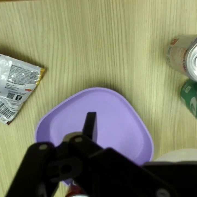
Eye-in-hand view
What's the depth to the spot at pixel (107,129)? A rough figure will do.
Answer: Around 36 cm
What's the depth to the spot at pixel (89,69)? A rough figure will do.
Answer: Around 34 cm
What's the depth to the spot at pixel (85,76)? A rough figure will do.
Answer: Around 34 cm
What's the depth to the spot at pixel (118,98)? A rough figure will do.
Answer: Around 34 cm
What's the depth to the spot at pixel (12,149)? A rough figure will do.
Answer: Around 40 cm
